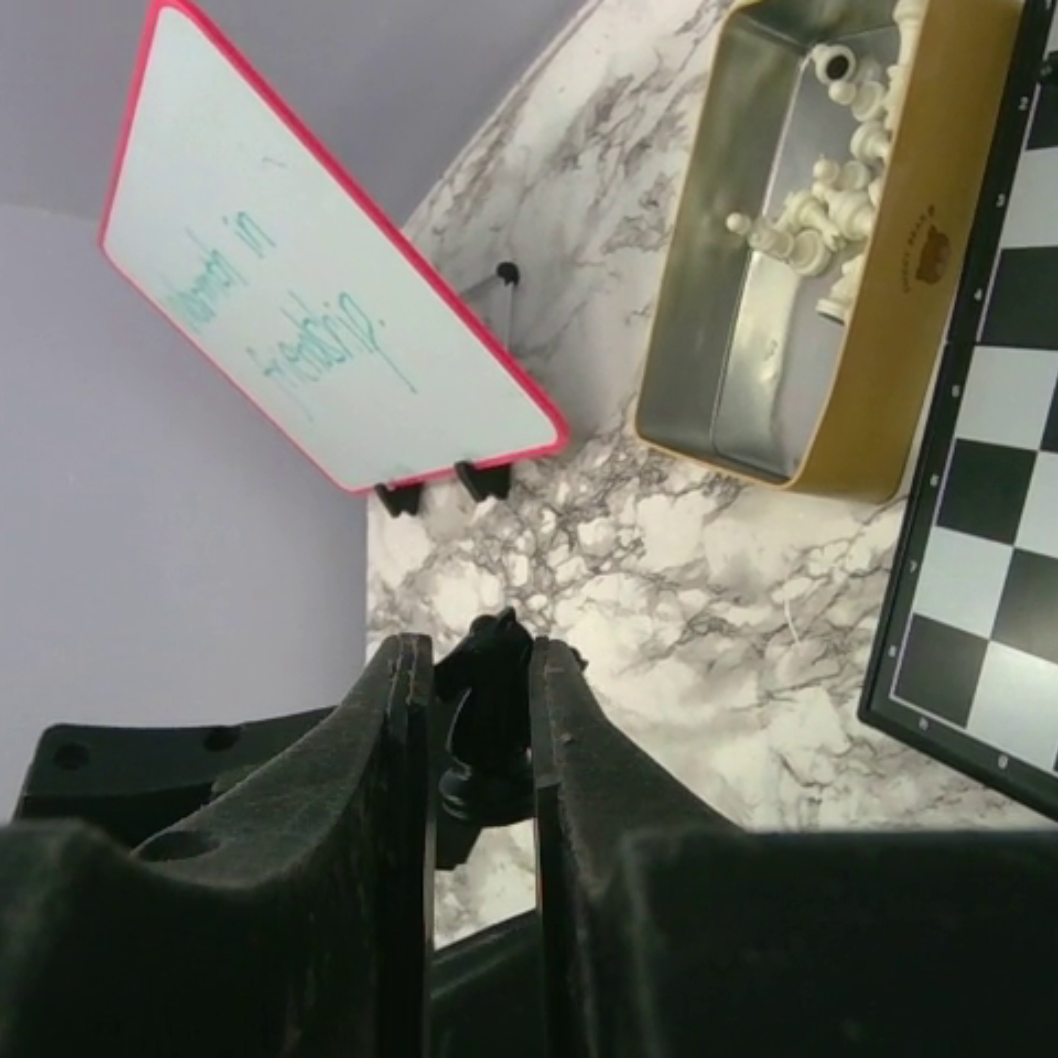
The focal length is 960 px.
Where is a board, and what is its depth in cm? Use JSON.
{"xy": [245, 236], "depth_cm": 59.0}
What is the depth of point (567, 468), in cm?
59.0
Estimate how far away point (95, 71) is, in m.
0.68
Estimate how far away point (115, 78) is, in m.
0.68
